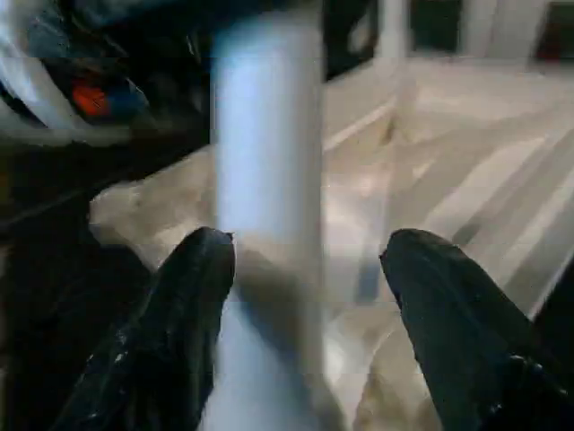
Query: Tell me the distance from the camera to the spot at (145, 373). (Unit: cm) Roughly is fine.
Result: 6
